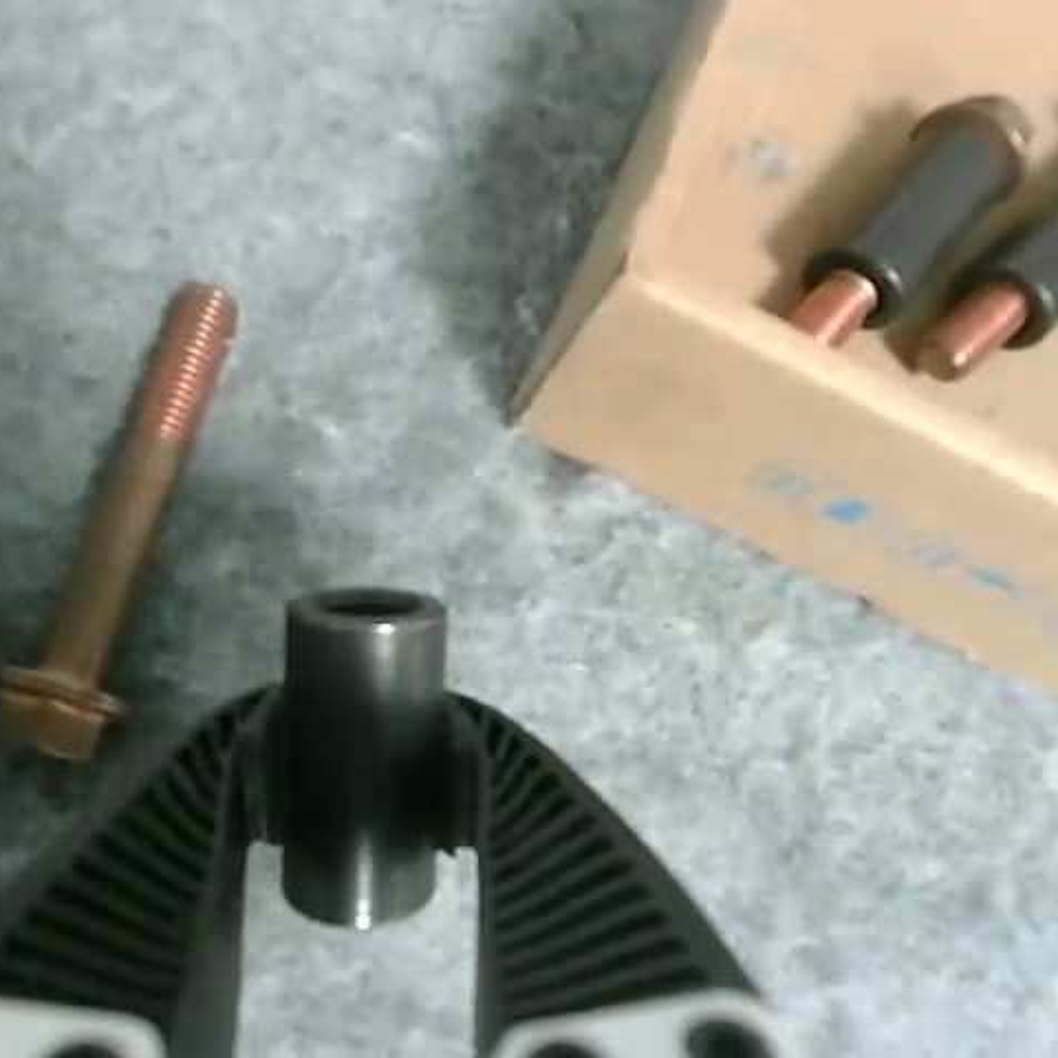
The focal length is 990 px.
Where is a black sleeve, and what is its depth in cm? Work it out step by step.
Position in the image: (366, 662)
Edges: (337, 590), (379, 922)
Size in the image = √((379 - 337)² + (922 - 590)²) = 335 px
Physical size ≈ 3.8 cm
Distance from the camera = focal length · physical size / size in the image = 990 · 3.8 / 335 = 11.2 cm
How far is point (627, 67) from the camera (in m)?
0.183
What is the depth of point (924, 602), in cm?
15.3
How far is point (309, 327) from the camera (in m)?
0.160
